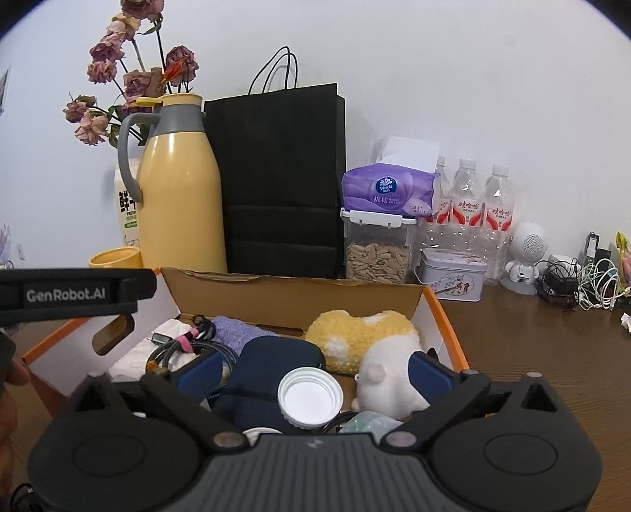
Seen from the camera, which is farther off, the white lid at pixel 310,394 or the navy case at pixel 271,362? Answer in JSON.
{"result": "navy case"}
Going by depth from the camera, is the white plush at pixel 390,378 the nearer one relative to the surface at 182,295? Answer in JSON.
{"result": true}
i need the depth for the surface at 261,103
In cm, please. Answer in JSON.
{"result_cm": 41.2}
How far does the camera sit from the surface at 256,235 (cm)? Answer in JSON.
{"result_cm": 49.1}
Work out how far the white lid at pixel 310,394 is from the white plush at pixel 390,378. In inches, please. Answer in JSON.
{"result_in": 2.1}
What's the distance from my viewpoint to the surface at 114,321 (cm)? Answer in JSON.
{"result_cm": 25.5}
